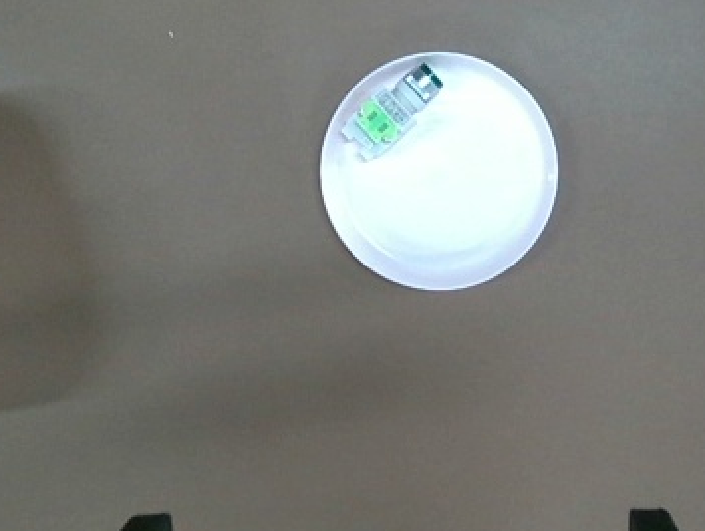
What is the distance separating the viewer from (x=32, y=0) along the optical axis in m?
0.63

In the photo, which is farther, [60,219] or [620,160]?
[60,219]

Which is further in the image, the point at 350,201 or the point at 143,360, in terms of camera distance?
the point at 143,360

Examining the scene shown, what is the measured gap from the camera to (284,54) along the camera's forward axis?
61.0cm

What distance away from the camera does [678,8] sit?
0.56 m

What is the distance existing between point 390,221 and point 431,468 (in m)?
0.21

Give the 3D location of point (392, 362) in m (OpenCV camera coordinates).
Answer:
(0.034, 0.080, 0.637)

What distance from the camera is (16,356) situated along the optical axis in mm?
682

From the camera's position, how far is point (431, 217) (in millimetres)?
611

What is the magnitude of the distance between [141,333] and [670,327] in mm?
434

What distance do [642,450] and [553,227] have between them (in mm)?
202

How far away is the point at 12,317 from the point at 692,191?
1.853 ft

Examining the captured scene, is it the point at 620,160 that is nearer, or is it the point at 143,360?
the point at 620,160

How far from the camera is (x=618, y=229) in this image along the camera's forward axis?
59.3 centimetres

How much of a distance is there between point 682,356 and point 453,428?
0.20 meters

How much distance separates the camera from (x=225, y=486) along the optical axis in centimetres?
67.5

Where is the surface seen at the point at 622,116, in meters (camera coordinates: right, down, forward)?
(0.211, -0.117, 0.578)

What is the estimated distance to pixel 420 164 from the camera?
0.61 metres

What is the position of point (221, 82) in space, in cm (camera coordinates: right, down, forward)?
(-10.2, -14.4, 62.1)

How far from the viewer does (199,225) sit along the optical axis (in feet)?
2.10

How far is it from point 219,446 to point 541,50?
41.9 centimetres
